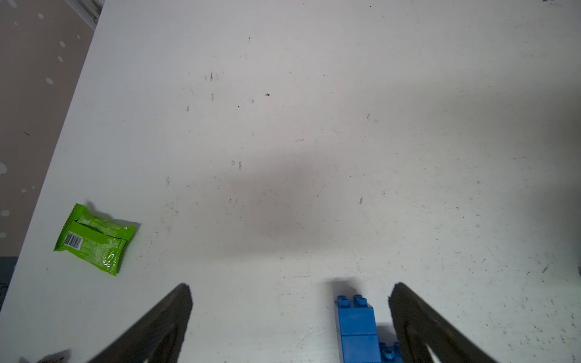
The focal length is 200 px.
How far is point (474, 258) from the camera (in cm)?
21.5
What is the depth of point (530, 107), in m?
0.262
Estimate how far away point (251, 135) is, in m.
0.283
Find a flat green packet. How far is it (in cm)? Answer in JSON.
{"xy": [95, 239], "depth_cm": 23.8}
